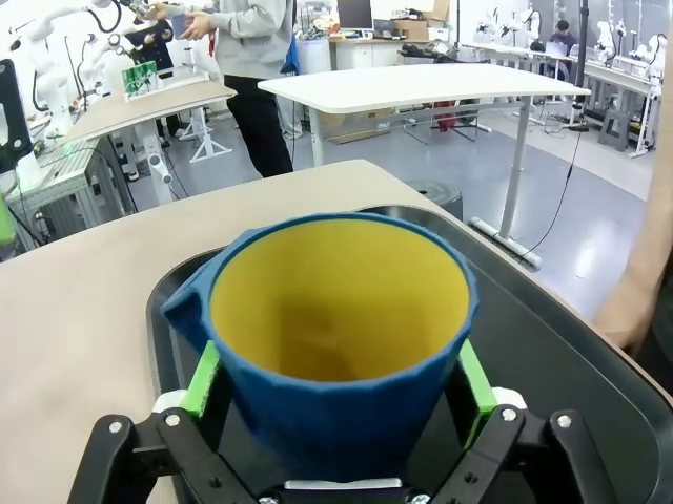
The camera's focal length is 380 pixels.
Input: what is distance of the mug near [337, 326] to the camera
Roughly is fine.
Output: About 15cm from the camera.
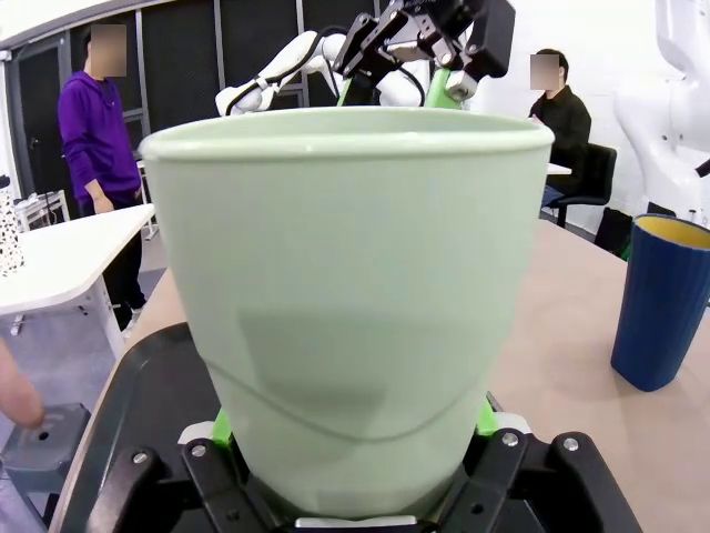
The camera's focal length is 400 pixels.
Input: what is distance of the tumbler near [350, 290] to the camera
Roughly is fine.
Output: About 6cm from the camera.
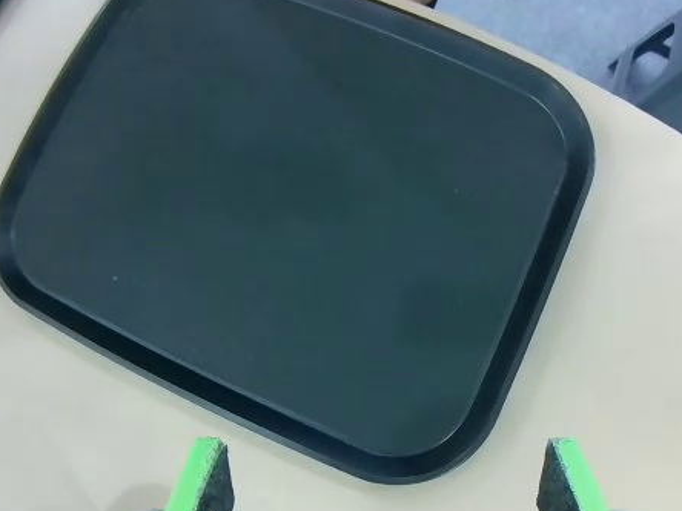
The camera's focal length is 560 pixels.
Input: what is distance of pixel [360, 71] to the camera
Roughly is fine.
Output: About 34cm from the camera.
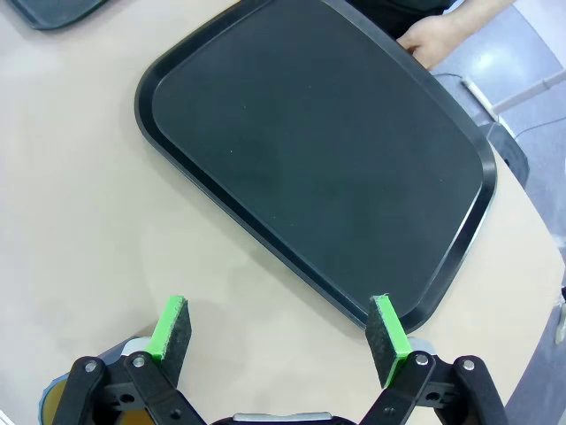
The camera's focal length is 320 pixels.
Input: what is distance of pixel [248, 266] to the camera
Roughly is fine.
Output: About 26cm from the camera.
